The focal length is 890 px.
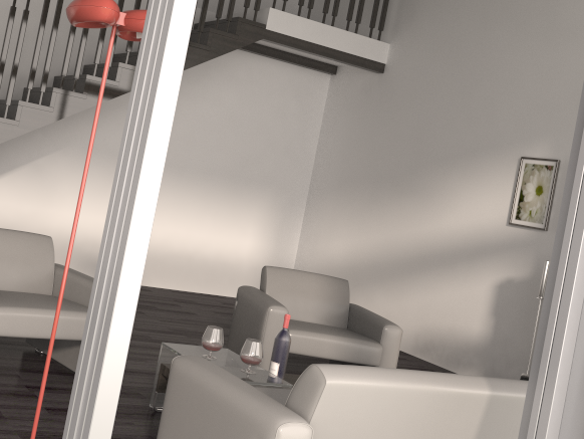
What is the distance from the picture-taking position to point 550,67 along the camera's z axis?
297 inches

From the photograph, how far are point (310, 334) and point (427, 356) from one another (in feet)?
9.36

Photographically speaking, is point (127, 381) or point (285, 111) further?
point (285, 111)

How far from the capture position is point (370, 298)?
9074 mm

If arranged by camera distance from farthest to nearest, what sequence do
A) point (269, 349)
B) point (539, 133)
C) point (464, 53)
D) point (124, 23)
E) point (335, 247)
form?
point (335, 247) → point (464, 53) → point (539, 133) → point (269, 349) → point (124, 23)

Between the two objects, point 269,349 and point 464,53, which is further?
point 464,53

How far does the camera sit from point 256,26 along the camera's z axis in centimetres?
856

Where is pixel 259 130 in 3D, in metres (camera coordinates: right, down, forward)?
(-0.36, -0.99, 9.85)

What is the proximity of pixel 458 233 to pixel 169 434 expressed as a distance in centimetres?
517

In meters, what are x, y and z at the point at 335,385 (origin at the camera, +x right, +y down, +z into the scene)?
(0.14, 0.54, 2.96)

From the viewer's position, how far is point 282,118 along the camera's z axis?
9989 millimetres

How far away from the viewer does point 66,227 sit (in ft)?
29.0

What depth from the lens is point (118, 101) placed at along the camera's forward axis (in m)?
8.94

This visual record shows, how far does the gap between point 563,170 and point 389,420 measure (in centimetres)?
465

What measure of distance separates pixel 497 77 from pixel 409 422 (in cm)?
540

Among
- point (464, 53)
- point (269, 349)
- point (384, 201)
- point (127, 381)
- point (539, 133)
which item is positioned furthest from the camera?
point (384, 201)

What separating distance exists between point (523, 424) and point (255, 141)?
23.1 ft

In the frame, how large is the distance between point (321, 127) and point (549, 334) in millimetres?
7466

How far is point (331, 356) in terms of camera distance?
5.74 meters

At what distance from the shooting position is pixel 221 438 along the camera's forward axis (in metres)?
3.11

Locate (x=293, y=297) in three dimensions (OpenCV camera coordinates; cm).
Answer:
(1, 55, 635)

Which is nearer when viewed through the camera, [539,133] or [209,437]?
[209,437]

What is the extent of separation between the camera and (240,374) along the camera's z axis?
433 cm
